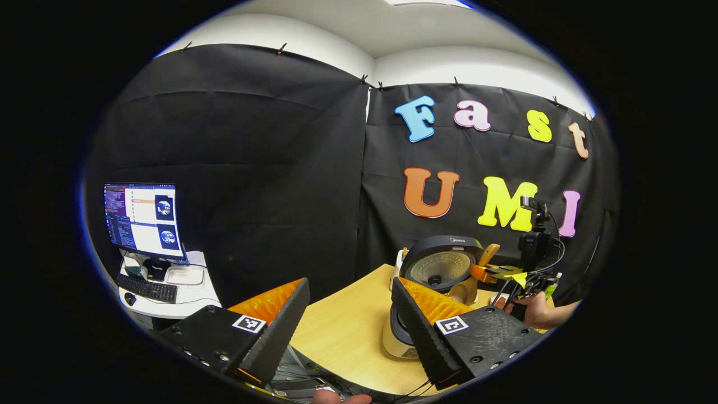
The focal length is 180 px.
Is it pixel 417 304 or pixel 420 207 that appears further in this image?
pixel 420 207

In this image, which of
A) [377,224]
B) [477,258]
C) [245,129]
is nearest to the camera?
[477,258]

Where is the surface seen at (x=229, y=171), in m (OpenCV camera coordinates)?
(-0.561, -0.160, 0.623)

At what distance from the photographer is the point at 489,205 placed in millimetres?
812

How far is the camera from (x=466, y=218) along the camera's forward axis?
892 millimetres

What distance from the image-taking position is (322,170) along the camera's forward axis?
98.6cm

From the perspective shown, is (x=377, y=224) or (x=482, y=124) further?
(x=377, y=224)

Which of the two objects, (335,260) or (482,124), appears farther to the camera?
(335,260)

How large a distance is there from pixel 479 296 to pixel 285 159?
120.6 centimetres

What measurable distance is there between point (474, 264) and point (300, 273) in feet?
3.044

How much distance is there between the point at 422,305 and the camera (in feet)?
0.313

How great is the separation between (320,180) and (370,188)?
365 millimetres

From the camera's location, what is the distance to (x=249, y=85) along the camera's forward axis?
53.7 cm

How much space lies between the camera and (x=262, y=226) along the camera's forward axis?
783 millimetres

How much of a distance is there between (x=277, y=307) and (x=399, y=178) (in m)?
1.096

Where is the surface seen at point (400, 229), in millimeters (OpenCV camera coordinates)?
(265, 183, 1106)

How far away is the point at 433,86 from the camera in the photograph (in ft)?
2.965

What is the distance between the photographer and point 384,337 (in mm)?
385

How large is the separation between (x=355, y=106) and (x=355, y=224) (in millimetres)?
937

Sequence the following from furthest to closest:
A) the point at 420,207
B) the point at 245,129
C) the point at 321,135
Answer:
the point at 420,207 → the point at 321,135 → the point at 245,129

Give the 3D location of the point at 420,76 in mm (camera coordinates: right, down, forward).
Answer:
(477, -1121, 977)

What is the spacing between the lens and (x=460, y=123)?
85.7cm

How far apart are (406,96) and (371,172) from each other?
27.42 inches
